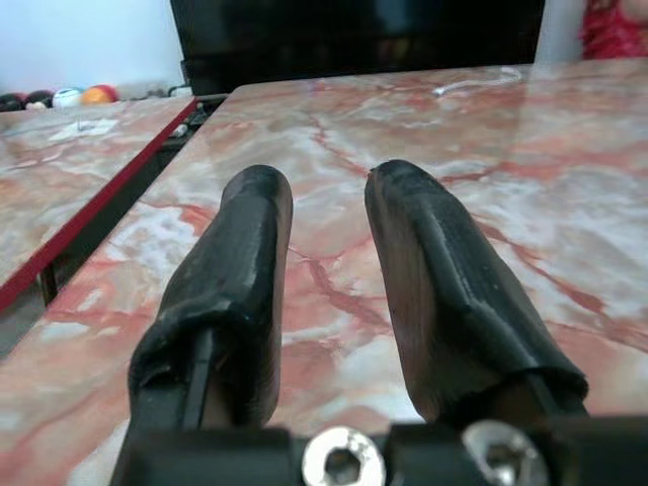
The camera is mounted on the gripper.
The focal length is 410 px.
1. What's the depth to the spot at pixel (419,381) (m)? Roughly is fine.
0.08 m.
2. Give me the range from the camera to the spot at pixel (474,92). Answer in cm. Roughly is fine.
67 cm.
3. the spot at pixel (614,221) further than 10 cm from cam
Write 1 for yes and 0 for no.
1
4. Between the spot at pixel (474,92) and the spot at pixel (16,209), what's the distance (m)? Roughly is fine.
0.66 m.
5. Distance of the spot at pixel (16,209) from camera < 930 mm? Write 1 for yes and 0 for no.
1
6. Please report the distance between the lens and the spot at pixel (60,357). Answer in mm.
251 mm.
